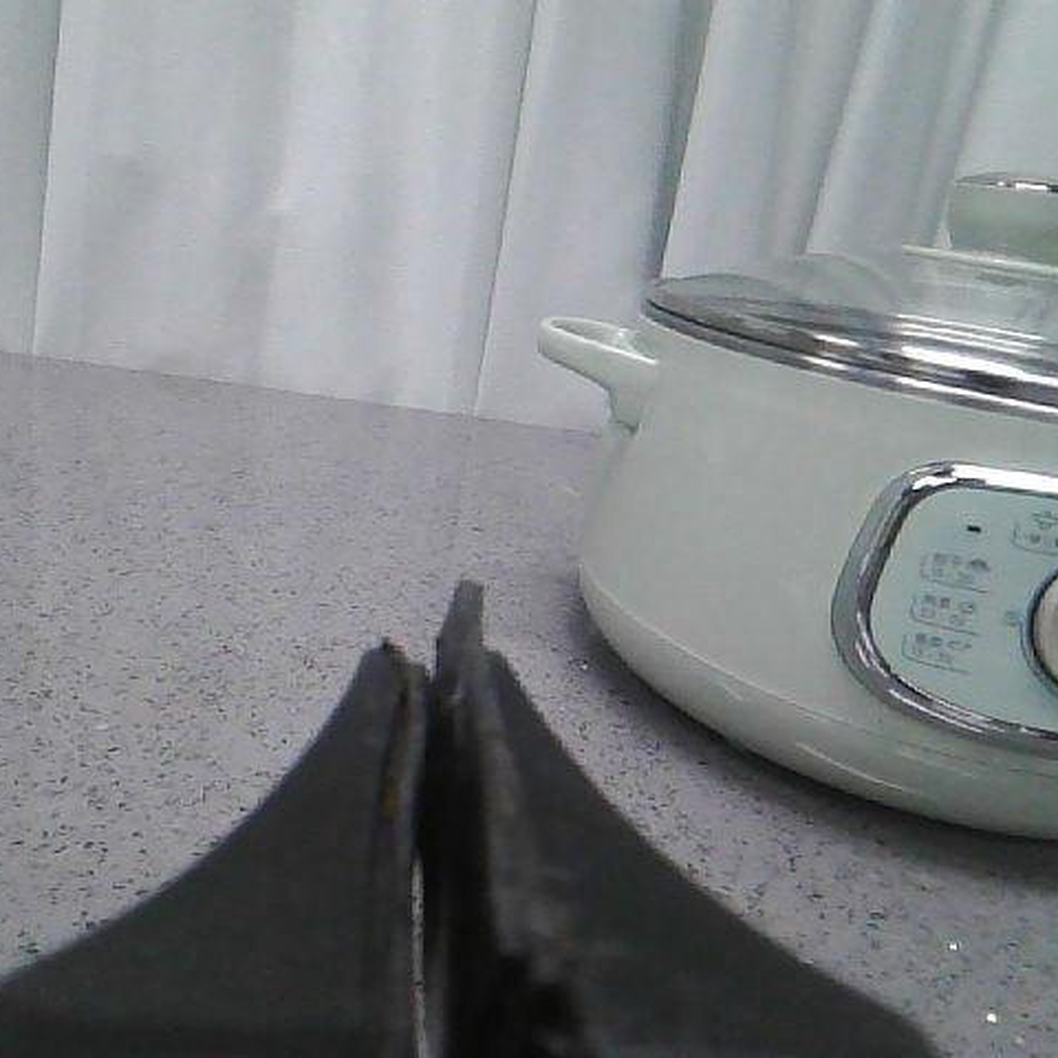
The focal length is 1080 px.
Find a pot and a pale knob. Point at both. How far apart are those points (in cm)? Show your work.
Pot: at (796, 552), depth ≈ 31.2 cm
Pale knob: at (1023, 214), depth ≈ 36.1 cm
Difference across the image ≈ 14.1 cm
Depth difference = 36.1 − 31.2 = 4.9 cm
Straight-line distance = √(difference across the image² + depth difference²) = √(14.1² + 4.9²) = 14.9 cm
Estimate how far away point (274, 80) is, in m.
0.724
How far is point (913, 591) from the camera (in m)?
0.291
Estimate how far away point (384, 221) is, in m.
0.755
